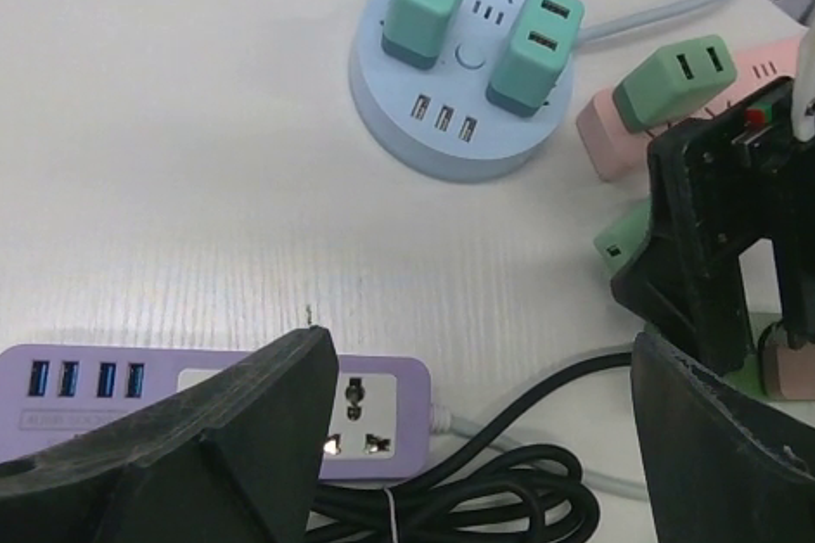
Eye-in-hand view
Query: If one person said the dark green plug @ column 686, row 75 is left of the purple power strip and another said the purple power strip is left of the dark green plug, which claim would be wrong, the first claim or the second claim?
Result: The first claim
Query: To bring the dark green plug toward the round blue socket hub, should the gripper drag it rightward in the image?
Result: No
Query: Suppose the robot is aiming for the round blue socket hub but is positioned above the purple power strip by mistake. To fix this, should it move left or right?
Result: Right
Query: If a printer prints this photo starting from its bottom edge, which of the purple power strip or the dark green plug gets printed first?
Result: The purple power strip
